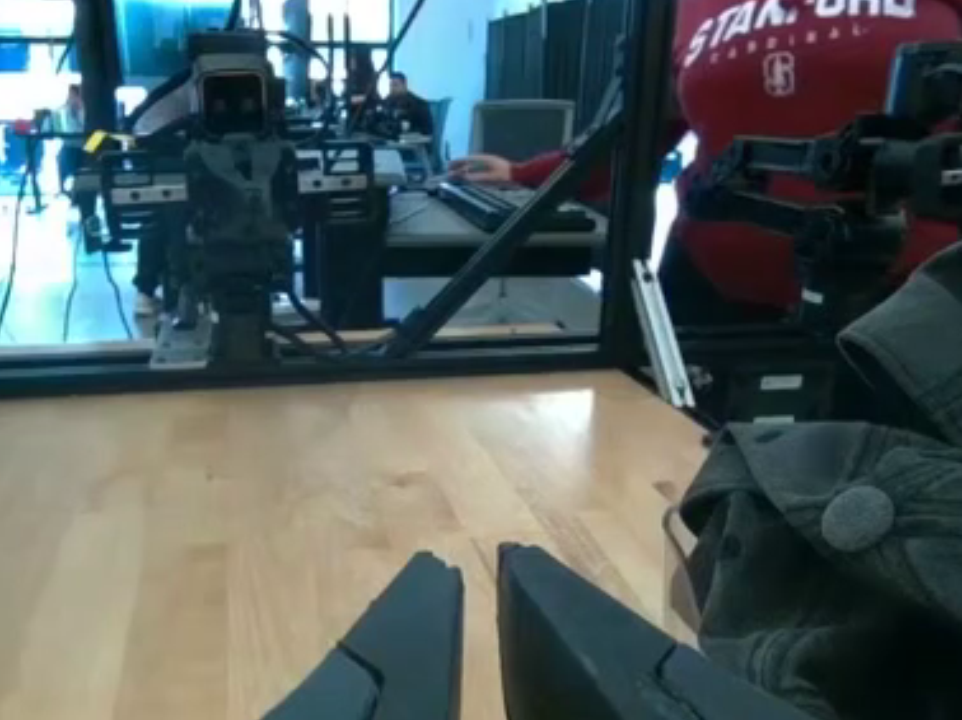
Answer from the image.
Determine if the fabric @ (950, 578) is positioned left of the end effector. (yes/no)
No.
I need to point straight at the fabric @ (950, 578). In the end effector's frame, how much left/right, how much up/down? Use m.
Right: 0.107 m and down: 0.034 m.
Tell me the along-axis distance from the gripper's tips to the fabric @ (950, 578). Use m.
0.055 m.
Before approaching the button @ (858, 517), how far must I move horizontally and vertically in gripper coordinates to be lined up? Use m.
Right: 0.101 m and down: 0.032 m.
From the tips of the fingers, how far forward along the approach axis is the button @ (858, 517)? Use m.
0.080 m.
